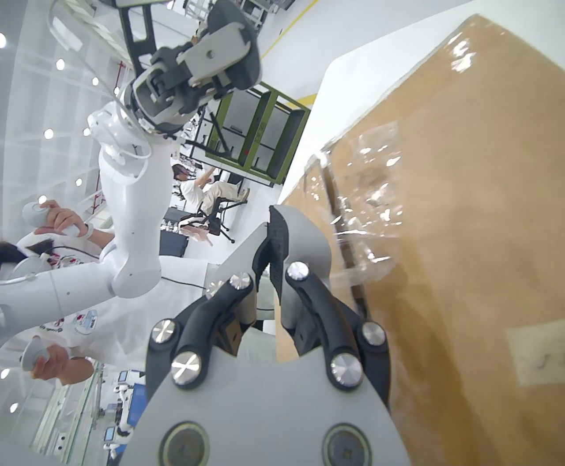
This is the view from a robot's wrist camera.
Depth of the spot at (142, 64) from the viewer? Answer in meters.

It's 0.22 m away.

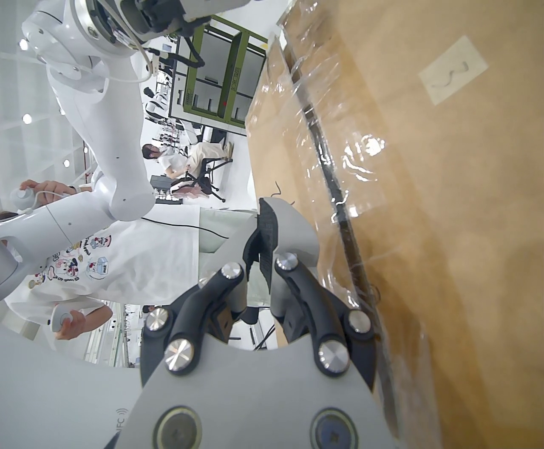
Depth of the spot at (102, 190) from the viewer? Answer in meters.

It's 0.40 m away.

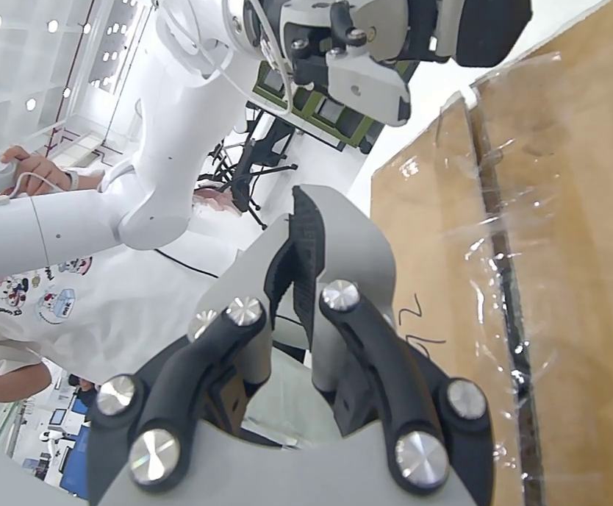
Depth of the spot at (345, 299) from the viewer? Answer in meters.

It's 0.08 m away.

